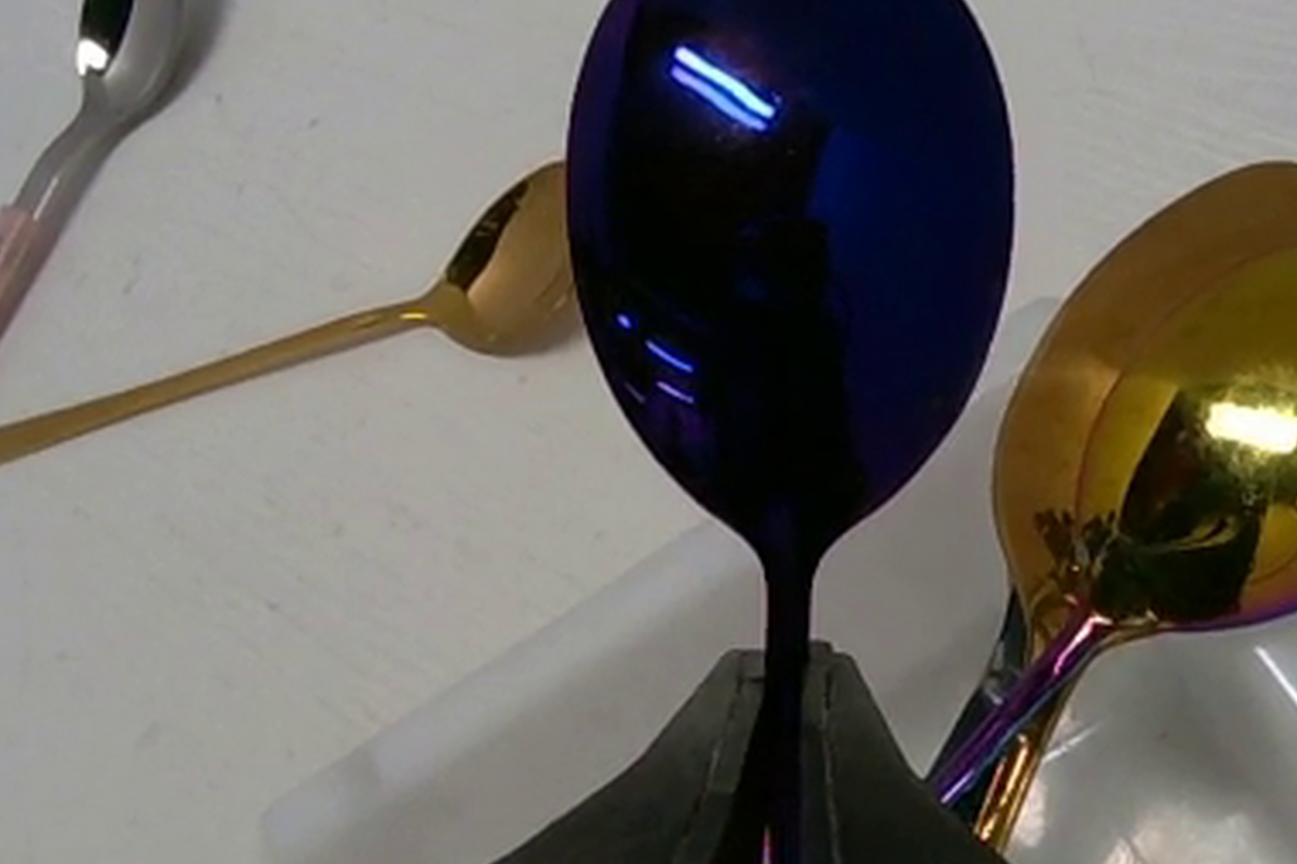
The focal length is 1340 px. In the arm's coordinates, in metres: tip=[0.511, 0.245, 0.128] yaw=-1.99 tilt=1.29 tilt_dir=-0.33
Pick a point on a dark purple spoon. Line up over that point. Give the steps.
Dark purple spoon: at (786, 110)
Where the gripper would land: (977, 847)
Offset right in the image ≈ 0.015 m (measured parallel to the ground, though from here the point appears left of the landing spot)
Offset up in the image ≈ 0.036 m
Image right, in the arm's axes = (cos(yaw), sin(yaw)) = (cos(-1.99), sin(-1.99)) = (-0.407, -0.913)
Image up, in the arm's axes = (-sin(yaw), cos(yaw)) = (0.913, -0.407)
Move = offset right · image right + offset up · image up = 0.015 · (-0.407, -0.913) + 0.036 · (0.913, -0.407) = (0.027, -0.028) m
Goal = tip + move = (0.511, 0.245) + (0.027, -0.028) = (0.538, 0.217) m
Distance to move = √(0.027² + (-0.028)²) = 0.039 m
Lined up to begin with (within 0.02 m)? 0.039 ≥ 0.02, so no
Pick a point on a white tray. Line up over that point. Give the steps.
White tray: at (1227, 776)
Where the gripper would land: (977, 847)
Offset right in the image ≈ 0.046 m
Offset up in the image ≈ 0.011 m
Image right, in the arm's axes = (cos(yaw), sin(yaw)) = (cos(-1.99), sin(-1.99)) = (-0.407, -0.913)
Image up, in the arm's axes = (-sin(yaw), cos(yaw)) = (0.913, -0.407)
Move = offset right · image right + offset up · image up = 0.046 · (-0.407, -0.913) + 0.011 · (0.913, -0.407) = (-0.009, -0.046) m
Goal = tip + move = (0.511, 0.245) + (-0.009, -0.046) = (0.502, 0.199) m
Distance to move = √((-0.009)² + (-0.046)²) = 0.047 m
Lined up to begin with (within 0.02 m)? 0.047 ≥ 0.02, so no
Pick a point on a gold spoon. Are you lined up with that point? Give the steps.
Gold spoon: at (496, 298)
Where the gripper would land: (977, 847)
Offset right in the image ≈ -0.102 m
Offset up in the image ≈ 0.121 m
Image right, in the arm's axes = (cos(yaw), sin(yaw)) = (cos(-1.99), sin(-1.99)) = (-0.407, -0.913)
Image up, in the arm's axes = (-sin(yaw), cos(yaw)) = (0.913, -0.407)
Move = offset right · image right + offset up · image up = -0.102 · (-0.407, -0.913) + 0.121 · (0.913, -0.407) = (0.152, 0.044) m
Goal = tip + move = (0.511, 0.245) + (0.152, 0.044) = (0.663, 0.289) m
Distance to move = √(0.152² + 0.044²) = 0.158 m
Lined up (within 0.02 m)? 0.158 ≥ 0.02, so no
